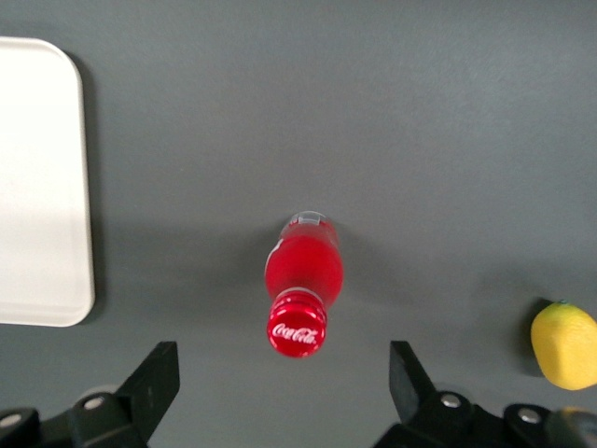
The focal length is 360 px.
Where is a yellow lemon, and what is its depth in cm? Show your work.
Location: (562, 330)
Endpoints: (563, 301), (563, 387)
Size in the image = 387 − 301 = 86 px
Real size ≈ 7.4 cm
Distance from the camera = focal length × real size / size in the image = 360 × 7.4 / 86 = 31.0 cm
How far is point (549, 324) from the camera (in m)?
0.312
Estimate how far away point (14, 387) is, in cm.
35.3
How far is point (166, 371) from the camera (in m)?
0.129
